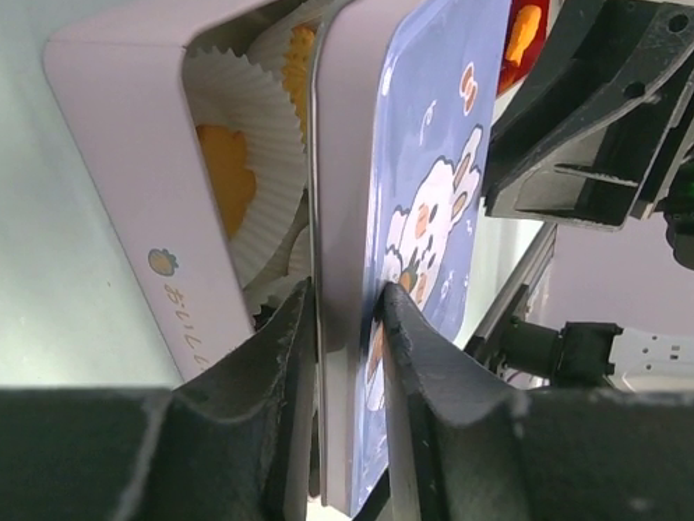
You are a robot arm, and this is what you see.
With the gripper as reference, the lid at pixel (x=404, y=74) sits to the right.
